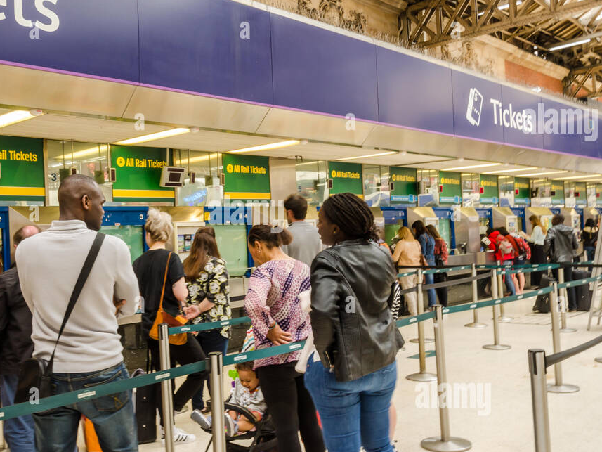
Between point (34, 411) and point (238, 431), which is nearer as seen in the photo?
point (34, 411)

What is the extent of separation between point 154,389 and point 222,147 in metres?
4.35

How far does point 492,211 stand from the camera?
15.5m

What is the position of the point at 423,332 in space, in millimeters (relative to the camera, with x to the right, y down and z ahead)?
(1215, 1068, 6132)

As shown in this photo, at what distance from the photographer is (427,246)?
1074cm

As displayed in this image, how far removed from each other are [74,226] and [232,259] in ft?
21.2

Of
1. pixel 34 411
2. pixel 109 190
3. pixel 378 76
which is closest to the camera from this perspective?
pixel 34 411

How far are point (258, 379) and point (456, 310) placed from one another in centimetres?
184

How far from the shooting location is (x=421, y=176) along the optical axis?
12.8m

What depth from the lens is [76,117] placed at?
5.25 meters

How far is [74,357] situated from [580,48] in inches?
805

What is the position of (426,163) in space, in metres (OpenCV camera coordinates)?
(2.43, -1.21, 12.06)

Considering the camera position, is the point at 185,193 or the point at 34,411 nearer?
the point at 34,411

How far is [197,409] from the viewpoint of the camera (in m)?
4.55

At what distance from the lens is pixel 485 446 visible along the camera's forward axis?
3.99 metres

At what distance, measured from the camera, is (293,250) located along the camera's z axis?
15.3 feet

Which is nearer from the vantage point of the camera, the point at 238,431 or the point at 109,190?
the point at 238,431

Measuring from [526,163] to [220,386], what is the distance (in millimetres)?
11801

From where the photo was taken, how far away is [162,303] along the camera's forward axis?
13.5 feet

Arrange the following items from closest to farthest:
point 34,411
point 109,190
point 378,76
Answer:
point 34,411, point 109,190, point 378,76

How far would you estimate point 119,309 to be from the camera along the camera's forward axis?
90.9 inches

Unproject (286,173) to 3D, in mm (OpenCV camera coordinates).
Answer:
(-230, -814, 9397)

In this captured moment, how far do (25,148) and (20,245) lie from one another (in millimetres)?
4590
